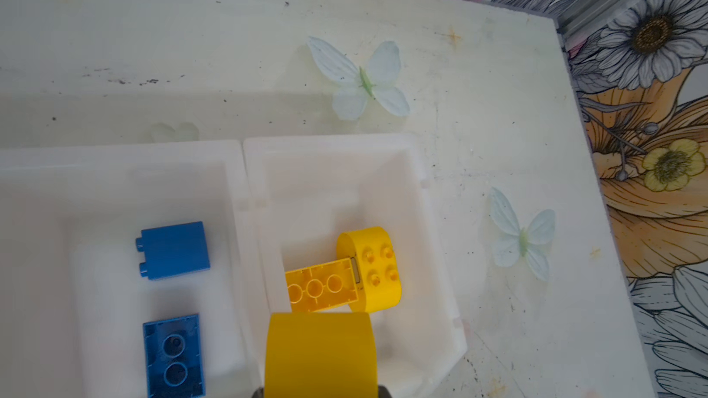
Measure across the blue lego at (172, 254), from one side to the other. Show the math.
Physical size: about 3.1 cm
Edge pixels: (168, 226), (175, 275)
Size in pixels = sqrt((175 - 168)^2 + (275 - 226)^2) = 49 px
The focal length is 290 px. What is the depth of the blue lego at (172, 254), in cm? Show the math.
Distance = focal length * physical size / size in pixels = 290 * 3.1 / 49 = 18.3 cm
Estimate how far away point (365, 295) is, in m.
0.21
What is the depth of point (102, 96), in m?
0.21
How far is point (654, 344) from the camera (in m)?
0.42
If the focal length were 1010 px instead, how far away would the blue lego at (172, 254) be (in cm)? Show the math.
Distance = focal length * physical size / size in pixels = 1010 * 3.1 / 49 = 63.9 cm
